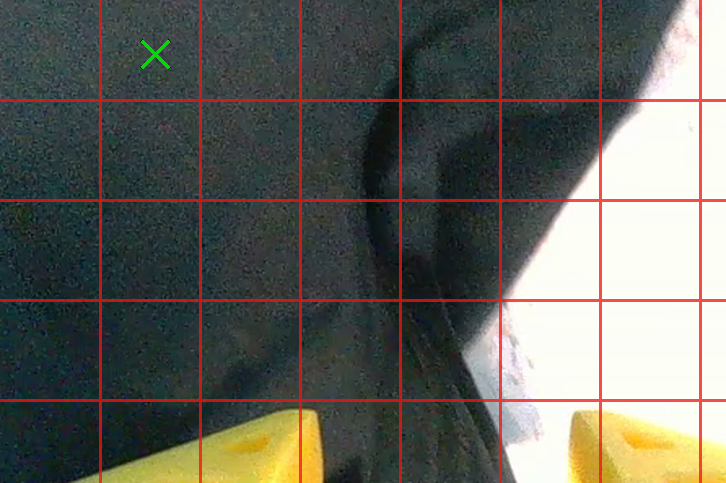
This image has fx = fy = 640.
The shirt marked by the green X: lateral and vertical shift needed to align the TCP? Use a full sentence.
The horizontal and vertical correction to target the shirt marked by the green X is 7.7 cm left and 3.3 cm up.

